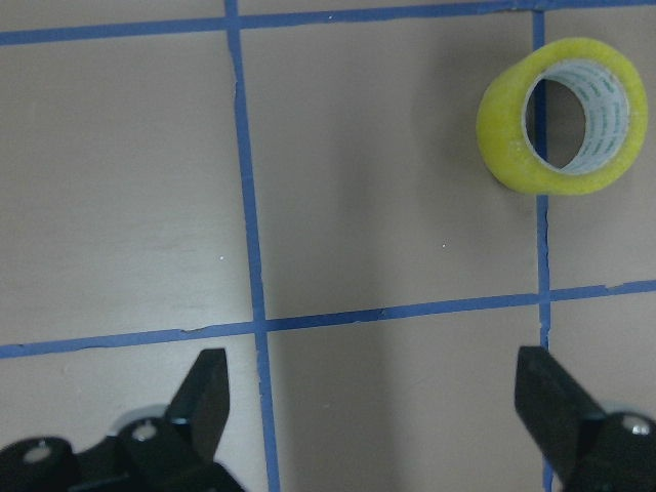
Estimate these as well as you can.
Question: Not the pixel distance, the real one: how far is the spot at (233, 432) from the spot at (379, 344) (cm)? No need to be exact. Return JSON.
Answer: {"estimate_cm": 14}

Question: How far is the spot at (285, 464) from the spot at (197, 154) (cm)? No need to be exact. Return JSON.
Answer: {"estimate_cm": 27}

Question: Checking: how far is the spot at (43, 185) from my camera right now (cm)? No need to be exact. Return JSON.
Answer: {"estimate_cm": 37}

